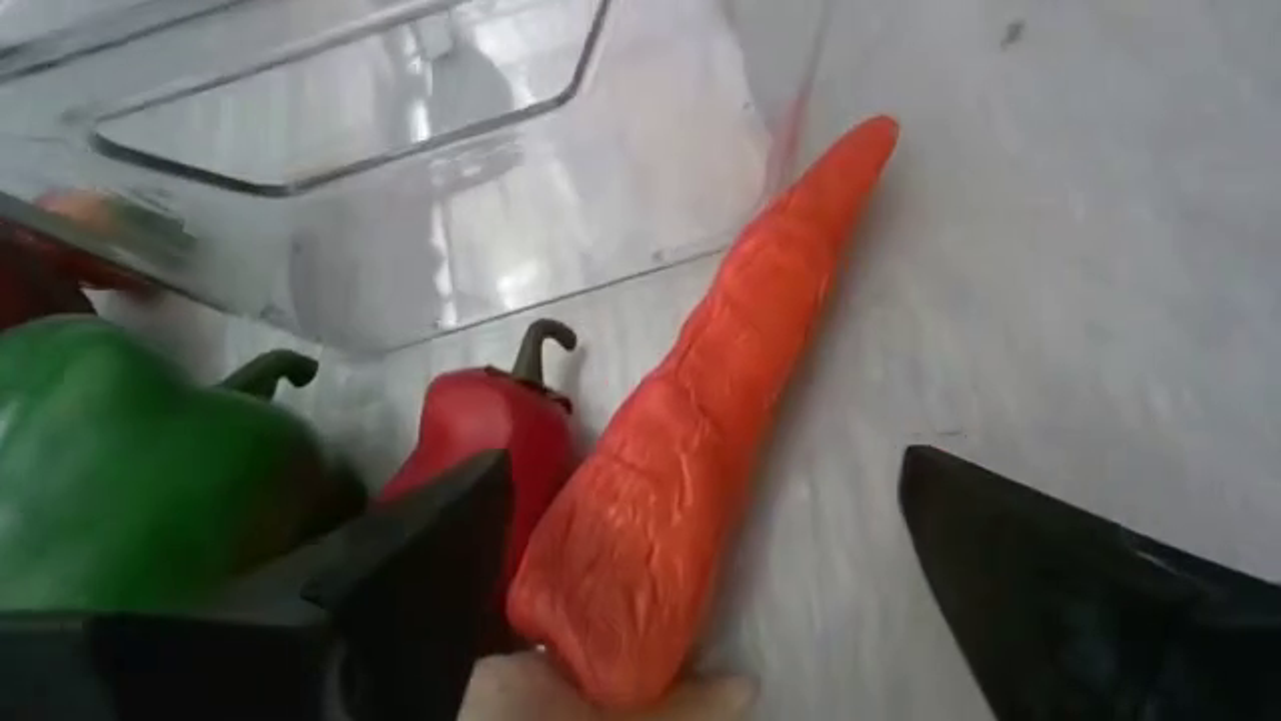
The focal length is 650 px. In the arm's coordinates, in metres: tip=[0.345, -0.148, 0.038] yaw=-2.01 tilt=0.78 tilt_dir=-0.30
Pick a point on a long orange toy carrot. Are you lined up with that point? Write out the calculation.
Long orange toy carrot: pixel (701, 451)
Where the gripper would land if it went straight down: (711, 496)
Gap right in the image ≈ -0.002 m
Gap up in the image ≈ 0.009 m
Image right, in the arm's axes = (cos(yaw), sin(yaw)) = (cos(-2.01), sin(-2.01)) = (-0.425, -0.905)
Image up, in the arm's axes = (-sin(yaw), cos(yaw)) = (0.905, -0.425)
Move = gap right * image right + gap up * image up = -0.002 * (-0.425, -0.905) + 0.009 * (0.905, -0.425) = (0.009, -0.002) m
Target = tip + move = (0.345, -0.148) + (0.009, -0.002) = (0.354, -0.150) m
Length of the move = sqrt(0.009^2 + (-0.002)^2) = 0.009 m
Lined up (within 0.02 m)? 0.009 < 0.02, so yes
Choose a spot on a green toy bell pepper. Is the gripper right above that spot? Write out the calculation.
Green toy bell pepper: pixel (121, 471)
Where the gripper would land if it went straight down: (711, 496)
Gap right in the image ≈ -0.094 m
Gap up in the image ≈ -0.001 m
Image right, in the arm's axes = (cos(yaw), sin(yaw)) = (cos(-2.01), sin(-2.01)) = (-0.425, -0.905)
Image up, in the arm's axes = (-sin(yaw), cos(yaw)) = (0.905, -0.425)
Move = gap right * image right + gap up * image up = -0.094 * (-0.425, -0.905) + (-0.001) * (0.905, -0.425) = (0.039, 0.085) m
Target = tip + move = (0.345, -0.148) + (0.039, 0.085) = (0.384, -0.063) m
Length of the move = sqrt(0.039^2 + 0.085^2) = 0.094 m
Lined up (within 0.02 m)? 0.094 >= 0.02, so no
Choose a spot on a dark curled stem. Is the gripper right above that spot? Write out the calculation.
Dark curled stem: pixel (531, 357)
Where the gripper would land if it went straight down: (711, 496)
Gap right in the image ≈ -0.042 m
Gap up in the image ≈ 0.039 m
Image right, in the arm's axes = (cos(yaw), sin(yaw)) = (cos(-2.01), sin(-2.01)) = (-0.425, -0.905)
Image up, in the arm's axes = (-sin(yaw), cos(yaw)) = (0.905, -0.425)
Move = gap right * image right + gap up * image up = -0.042 * (-0.425, -0.905) + 0.039 * (0.905, -0.425) = (0.053, 0.021) m
Target = tip + move = (0.345, -0.148) + (0.053, 0.021) = (0.398, -0.127) m
Length of the move = sqrt(0.053^2 + 0.021^2) = 0.057 m
Lined up (within 0.02 m)? 0.057 >= 0.02, so no
